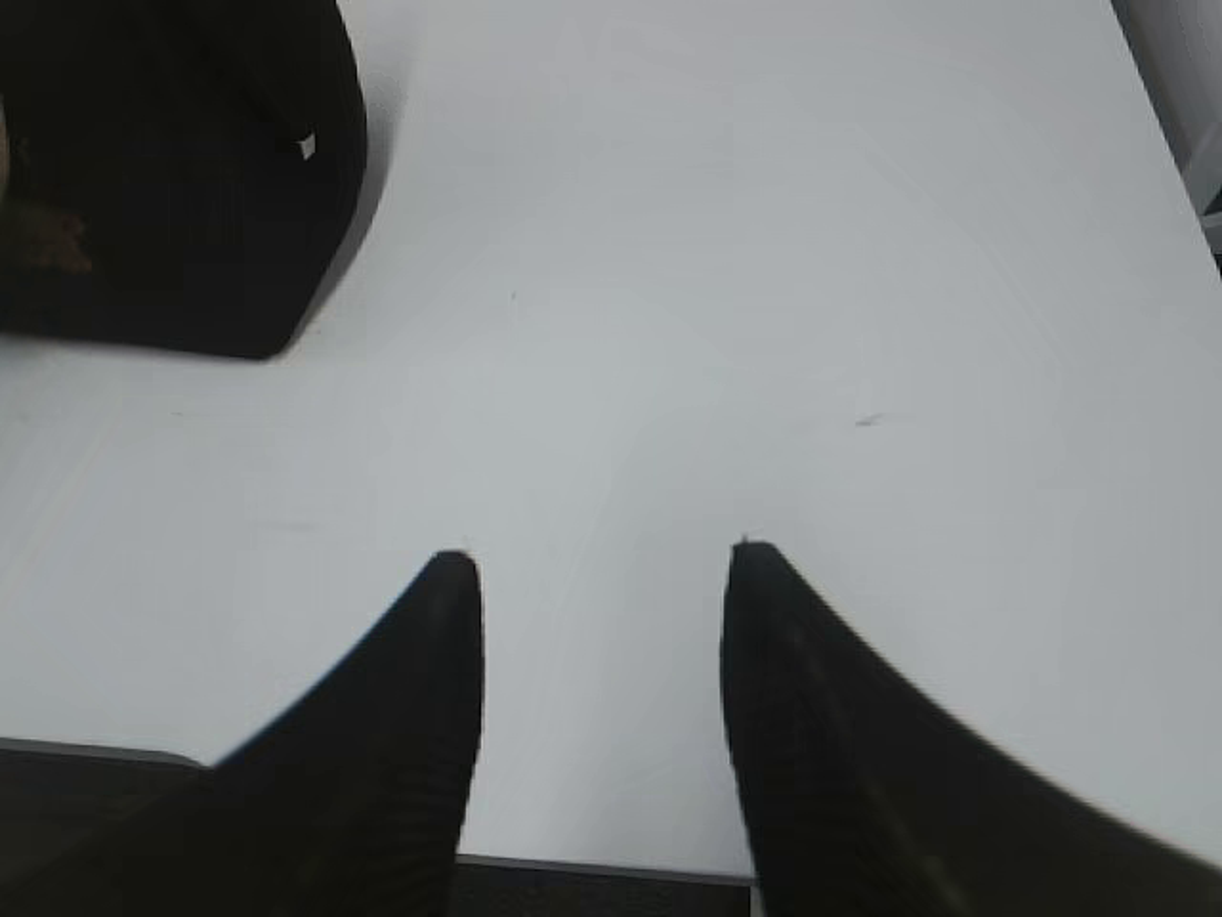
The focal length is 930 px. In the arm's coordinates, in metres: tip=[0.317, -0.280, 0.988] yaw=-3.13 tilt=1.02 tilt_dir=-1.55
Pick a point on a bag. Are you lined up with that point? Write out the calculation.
Bag: at (184, 134)
Spot straight below the gripper: (606, 879)
Gap right in the image ≈ -0.153 m
Gap up in the image ≈ 0.240 m
Image right, in the arm's axes = (cos(yaw), sin(yaw)) = (cos(-3.13), sin(-3.13)) = (-1.000, -0.012)
Image up, in the arm's axes = (-sin(yaw), cos(yaw)) = (0.012, -1.000)
Move = gap right × image right + gap up × image up = -0.153 × (-1.000, -0.012) + 0.240 × (0.012, -1.000) = (0.156, -0.238) m
Target = tip + move = (0.317, -0.280) + (0.156, -0.238) = (0.473, -0.518) m
Distance to move = √(0.156² + (-0.238)²) = 0.285 m
Lined up (within 0.02 m)? 0.285 ≥ 0.02, so no
